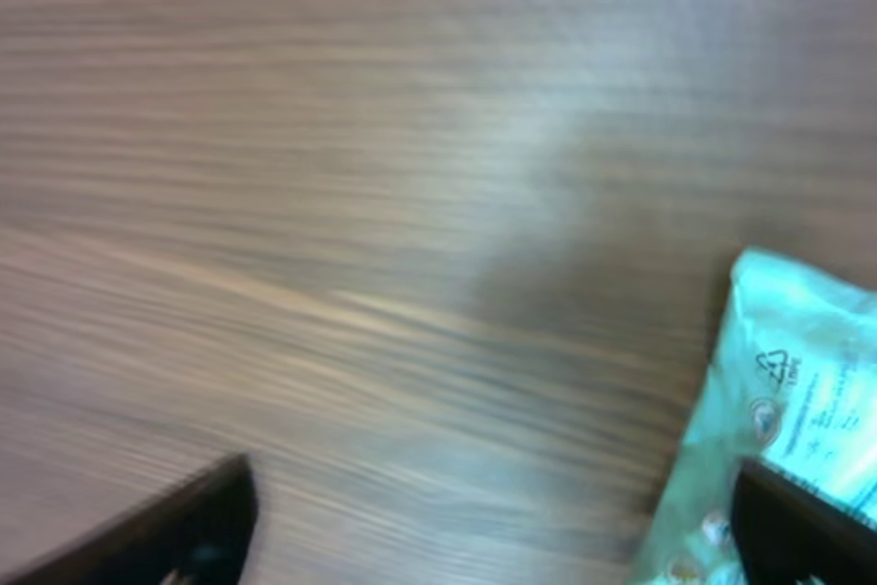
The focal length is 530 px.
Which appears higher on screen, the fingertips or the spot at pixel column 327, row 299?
In the picture, the spot at pixel column 327, row 299 appears higher than the fingertips.
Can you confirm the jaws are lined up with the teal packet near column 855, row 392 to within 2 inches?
nope
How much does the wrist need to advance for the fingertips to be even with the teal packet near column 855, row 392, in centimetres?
About 4.3 centimetres, forward only.
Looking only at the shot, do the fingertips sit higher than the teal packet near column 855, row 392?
Nope.
